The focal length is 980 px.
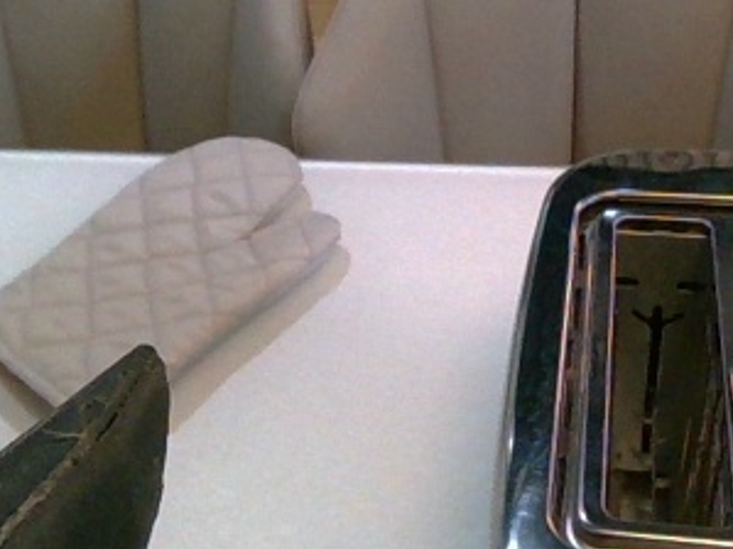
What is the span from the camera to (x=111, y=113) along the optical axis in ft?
3.447

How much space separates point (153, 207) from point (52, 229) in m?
0.097

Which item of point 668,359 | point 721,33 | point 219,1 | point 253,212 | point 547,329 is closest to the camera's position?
point 547,329

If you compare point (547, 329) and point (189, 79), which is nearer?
point (547, 329)

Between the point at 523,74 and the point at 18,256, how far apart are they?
450 mm

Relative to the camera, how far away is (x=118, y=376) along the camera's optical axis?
9.6cm

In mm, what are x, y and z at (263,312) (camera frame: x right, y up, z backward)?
(-65, -23, -647)

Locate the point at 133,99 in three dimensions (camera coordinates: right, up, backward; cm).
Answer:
(-24.1, 18.5, -104.2)

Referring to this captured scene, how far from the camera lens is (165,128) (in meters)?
1.039

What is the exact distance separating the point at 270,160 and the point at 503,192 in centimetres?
17.7

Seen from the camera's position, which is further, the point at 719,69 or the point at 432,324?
the point at 719,69

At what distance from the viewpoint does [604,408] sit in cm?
30.8

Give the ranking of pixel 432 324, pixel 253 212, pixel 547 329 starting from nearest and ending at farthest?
1. pixel 547 329
2. pixel 432 324
3. pixel 253 212

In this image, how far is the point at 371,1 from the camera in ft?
2.739

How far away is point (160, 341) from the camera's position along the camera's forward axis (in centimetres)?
59.2

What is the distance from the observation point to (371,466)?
54.4cm

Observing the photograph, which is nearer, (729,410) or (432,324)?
(729,410)

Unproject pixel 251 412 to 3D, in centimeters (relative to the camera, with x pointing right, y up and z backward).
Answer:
(-6.4, -7.8, -58.1)

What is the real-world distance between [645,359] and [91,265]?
1.244 ft

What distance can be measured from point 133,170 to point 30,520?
74.8 cm

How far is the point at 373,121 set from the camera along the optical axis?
0.847 meters

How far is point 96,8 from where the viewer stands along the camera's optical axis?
3.270 feet

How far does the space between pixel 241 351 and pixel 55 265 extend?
0.134 metres
